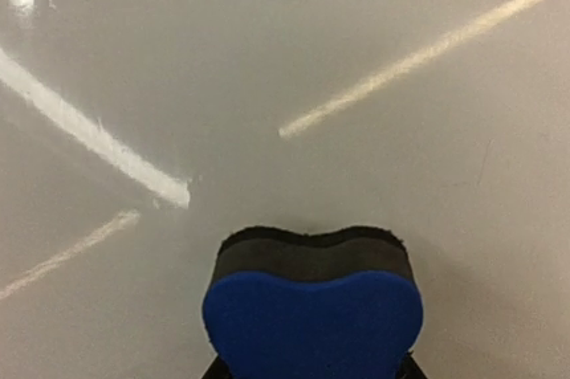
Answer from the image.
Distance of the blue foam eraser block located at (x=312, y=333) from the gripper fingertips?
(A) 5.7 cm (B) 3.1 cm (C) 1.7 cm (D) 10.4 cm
B

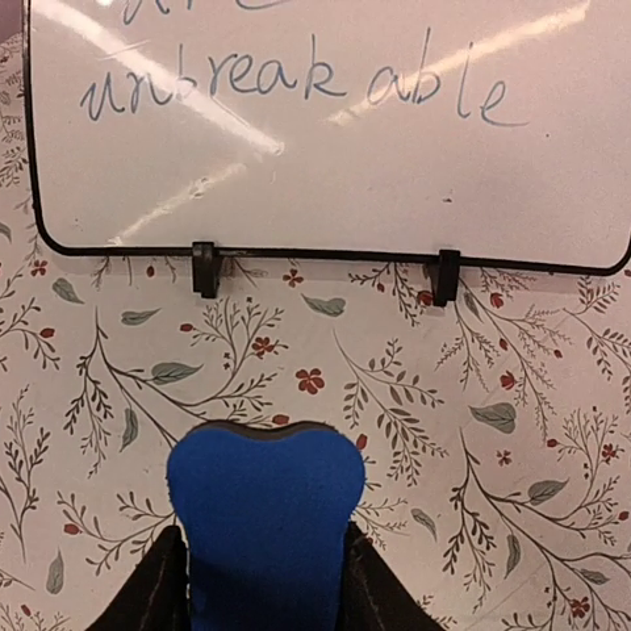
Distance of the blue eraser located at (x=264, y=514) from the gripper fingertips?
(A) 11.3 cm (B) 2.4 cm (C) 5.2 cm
B

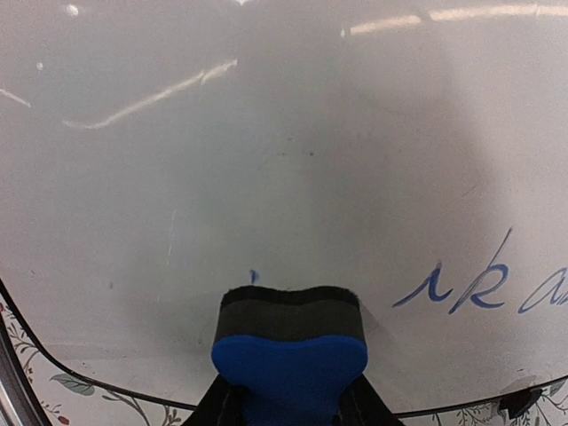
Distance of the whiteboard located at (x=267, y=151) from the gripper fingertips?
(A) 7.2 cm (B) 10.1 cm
A

